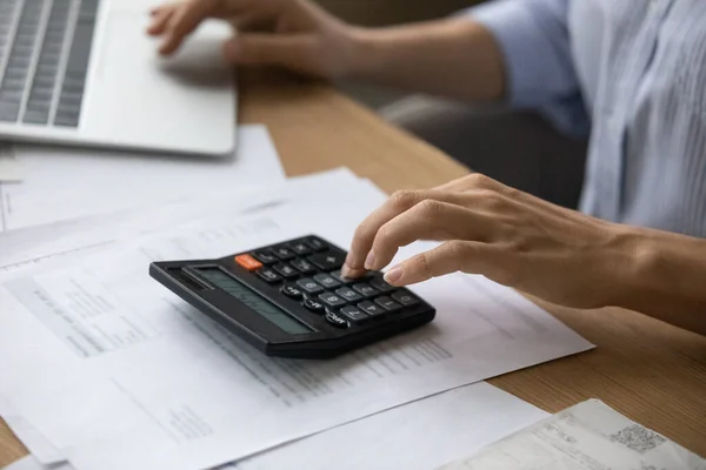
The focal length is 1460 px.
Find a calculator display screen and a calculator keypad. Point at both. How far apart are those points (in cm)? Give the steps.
Calculator display screen: pixel (253, 301), depth ~ 74.8 cm
Calculator keypad: pixel (326, 282), depth ~ 77.4 cm
Difference in the image plane ~ 3.8 cm
Depth difference = 77.4 - 74.8 = 2.6 cm
Distance = sqrt(difference in the image plane**2 + depth difference**2) = sqrt(3.8**2 + 2.6**2) = 4.6 cm
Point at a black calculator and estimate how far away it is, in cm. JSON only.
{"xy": [295, 299], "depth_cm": 75.7}
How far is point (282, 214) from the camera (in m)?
0.872
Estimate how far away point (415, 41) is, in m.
1.107
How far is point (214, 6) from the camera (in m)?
1.038
